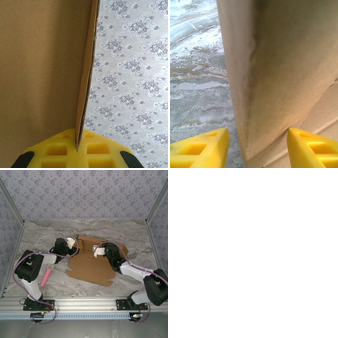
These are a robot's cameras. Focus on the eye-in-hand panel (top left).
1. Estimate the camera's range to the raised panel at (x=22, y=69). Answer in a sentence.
As far as I can tell, the raised panel at (x=22, y=69) is 13.2 cm from the camera.
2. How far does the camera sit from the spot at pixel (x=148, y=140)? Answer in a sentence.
The scene depth at the spot at pixel (x=148, y=140) is 49.0 cm.
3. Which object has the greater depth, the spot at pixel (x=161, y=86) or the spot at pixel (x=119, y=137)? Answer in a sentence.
Looking at the spot at pixel (x=161, y=86) and the spot at pixel (x=119, y=137), the one further back is the spot at pixel (x=119, y=137).
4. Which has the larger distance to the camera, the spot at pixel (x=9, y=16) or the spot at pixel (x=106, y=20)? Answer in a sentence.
Comparing the spot at pixel (x=106, y=20) and the spot at pixel (x=9, y=16), the more distant object is the spot at pixel (x=106, y=20).
